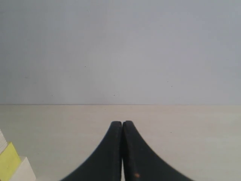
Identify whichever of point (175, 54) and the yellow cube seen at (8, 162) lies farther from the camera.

point (175, 54)

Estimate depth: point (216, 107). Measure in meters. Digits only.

0.67

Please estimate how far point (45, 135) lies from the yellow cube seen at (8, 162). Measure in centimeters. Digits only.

22

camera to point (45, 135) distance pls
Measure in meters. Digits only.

0.60

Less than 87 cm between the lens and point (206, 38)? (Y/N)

Y

